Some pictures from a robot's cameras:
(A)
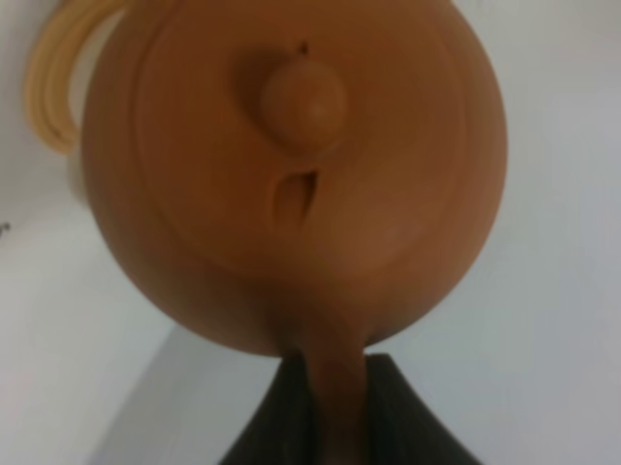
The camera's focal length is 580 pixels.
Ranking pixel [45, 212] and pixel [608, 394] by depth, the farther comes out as pixel [608, 394].
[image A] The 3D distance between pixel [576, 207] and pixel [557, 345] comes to 103 millimeters.
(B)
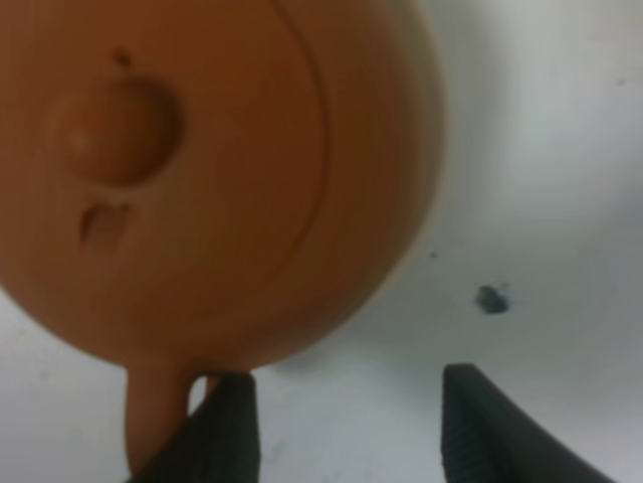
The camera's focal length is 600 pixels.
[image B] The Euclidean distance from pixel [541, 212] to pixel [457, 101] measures 36 millimeters.
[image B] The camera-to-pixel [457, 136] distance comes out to 154 millimeters.
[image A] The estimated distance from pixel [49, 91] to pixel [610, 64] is 329 millimeters.
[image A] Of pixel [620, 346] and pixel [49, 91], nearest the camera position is pixel [49, 91].
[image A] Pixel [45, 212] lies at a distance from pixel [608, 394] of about 403 millimeters.
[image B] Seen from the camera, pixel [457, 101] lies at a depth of 153 millimeters.
